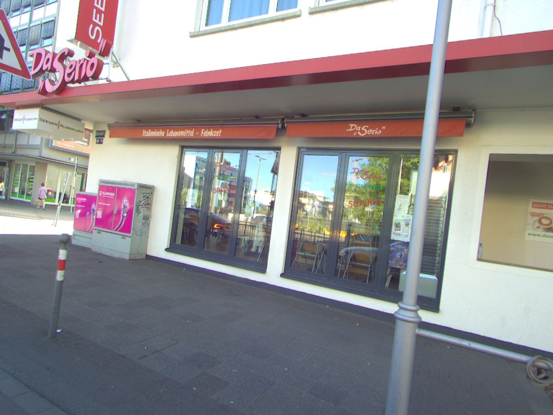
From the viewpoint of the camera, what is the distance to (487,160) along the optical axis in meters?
5.07

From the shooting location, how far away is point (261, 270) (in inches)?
259

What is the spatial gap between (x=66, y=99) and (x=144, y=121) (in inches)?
67.1

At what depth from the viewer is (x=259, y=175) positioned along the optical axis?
1633 cm

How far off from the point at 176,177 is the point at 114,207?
5.39ft

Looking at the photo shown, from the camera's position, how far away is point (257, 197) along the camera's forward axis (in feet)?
60.3

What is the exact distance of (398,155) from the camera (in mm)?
5699

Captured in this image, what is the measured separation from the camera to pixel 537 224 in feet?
20.9

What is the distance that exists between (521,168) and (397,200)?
110 inches

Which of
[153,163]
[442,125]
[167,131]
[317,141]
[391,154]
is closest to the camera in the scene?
[442,125]

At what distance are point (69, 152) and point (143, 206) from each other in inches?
852

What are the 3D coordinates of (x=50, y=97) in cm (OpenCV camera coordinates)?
(-507, -236, 754)

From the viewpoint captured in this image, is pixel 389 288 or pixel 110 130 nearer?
pixel 389 288

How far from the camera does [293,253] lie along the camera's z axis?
6522mm

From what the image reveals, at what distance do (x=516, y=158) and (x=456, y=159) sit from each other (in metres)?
1.25

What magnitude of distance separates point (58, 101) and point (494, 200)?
9.45 metres

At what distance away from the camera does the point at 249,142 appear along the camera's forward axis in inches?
276

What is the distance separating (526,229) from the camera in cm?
647

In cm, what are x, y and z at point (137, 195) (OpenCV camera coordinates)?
(-319, -26, 771)

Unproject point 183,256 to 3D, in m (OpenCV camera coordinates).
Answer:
(-2.10, 1.06, 7.56)

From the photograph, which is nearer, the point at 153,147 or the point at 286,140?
the point at 286,140

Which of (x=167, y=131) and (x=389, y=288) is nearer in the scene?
(x=389, y=288)

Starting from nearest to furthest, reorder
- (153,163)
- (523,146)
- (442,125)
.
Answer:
(442,125)
(523,146)
(153,163)
